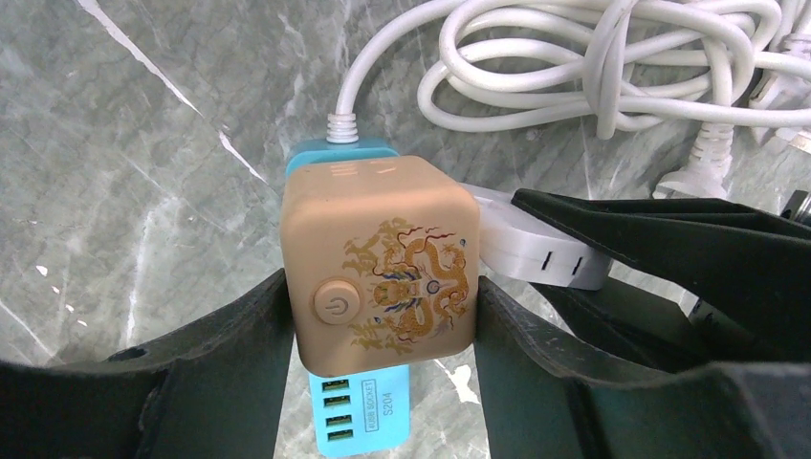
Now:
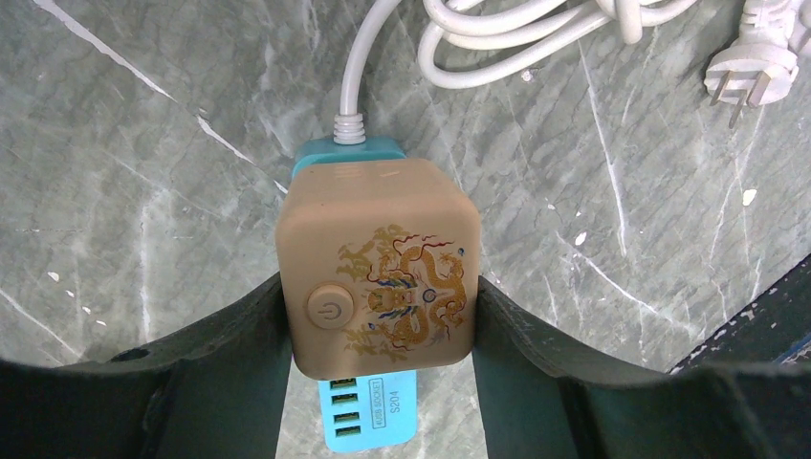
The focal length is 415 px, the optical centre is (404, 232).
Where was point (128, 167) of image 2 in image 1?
[141, 172]
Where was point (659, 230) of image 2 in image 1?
hidden
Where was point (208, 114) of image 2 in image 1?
[231, 130]
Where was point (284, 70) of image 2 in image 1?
[310, 99]
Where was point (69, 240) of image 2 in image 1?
[66, 235]
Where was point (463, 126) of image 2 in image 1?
[468, 173]
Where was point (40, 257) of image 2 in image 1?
[32, 249]
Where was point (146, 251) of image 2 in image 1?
[144, 256]
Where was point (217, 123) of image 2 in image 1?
[237, 140]
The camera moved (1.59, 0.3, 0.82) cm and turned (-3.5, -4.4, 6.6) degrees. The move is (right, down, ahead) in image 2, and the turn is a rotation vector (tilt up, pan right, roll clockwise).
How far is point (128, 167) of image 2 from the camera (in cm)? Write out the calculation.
Same point in image 1: (141, 172)
Lens distortion: small
Corrected for the turn = (141, 172) rotated by (3.5, 4.4, -6.6) degrees = (175, 177)
Parallax in x = 175 - 128 = 47 px
Pixels from centre = 175 - 404 = -229 px
Depth = (focal length * move right - pixels from centre * move ahead) / parallax = (415 * 1.59 - (-229) * 0.82) / 47 = (659.85 - (-187.78)) / 47 = 847.63 / 47 = 18.0 cm
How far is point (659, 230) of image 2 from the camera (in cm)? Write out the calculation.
Same point in image 1: hidden, so can't triangulate
Depth ≈ 23.8 cm
